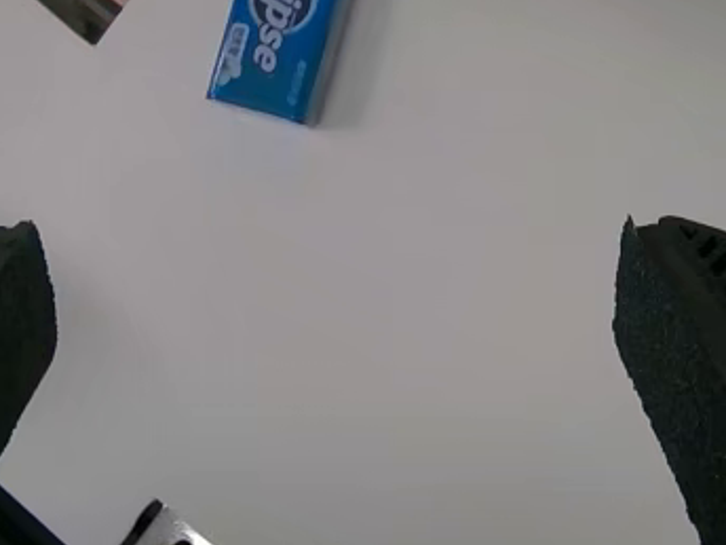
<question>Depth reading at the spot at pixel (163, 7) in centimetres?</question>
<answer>I'd say 31 cm.</answer>
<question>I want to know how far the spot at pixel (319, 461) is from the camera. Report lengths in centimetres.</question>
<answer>That's 32 cm.</answer>
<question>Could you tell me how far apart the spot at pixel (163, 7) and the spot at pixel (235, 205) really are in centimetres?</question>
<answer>Estimated: 8 cm.</answer>
